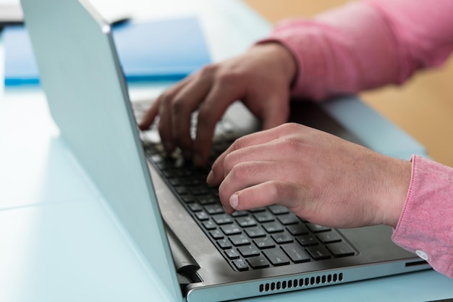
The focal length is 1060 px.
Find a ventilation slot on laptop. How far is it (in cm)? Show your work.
Position in the image: (301, 282)
Endpoints: (260, 288), (342, 277)
Apparent size = √((342 − 260)² + (288 − 277)²) = 83 px
Physical size ≈ 6.8 cm
Distance = focal length × physical size ÷ apparent size = 1060 × 6.8 ÷ 83 = 86.8 cm
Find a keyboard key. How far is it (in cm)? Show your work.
Position in the image: (276, 257)
Endpoints: (263, 250), (289, 263)
Apparent size = √((289 − 263)² + (263 − 250)²) = 29 px
Physical size ≈ 2.3 cm
Distance = focal length × physical size ÷ apparent size = 1060 × 2.3 ÷ 29 = 84.1 cm
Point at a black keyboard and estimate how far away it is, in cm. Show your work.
Position in the image: (250, 225)
Endpoints: (145, 153), (349, 256)
Apparent size = √((349 − 145)² + (256 − 153)²) = 229 px
Physical size ≈ 20.0 cm
Distance = focal length × physical size ÷ apparent size = 1060 × 20.0 ÷ 229 = 92.6 cm
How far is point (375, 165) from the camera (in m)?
0.896
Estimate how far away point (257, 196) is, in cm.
85.3
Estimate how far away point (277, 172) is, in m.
0.879
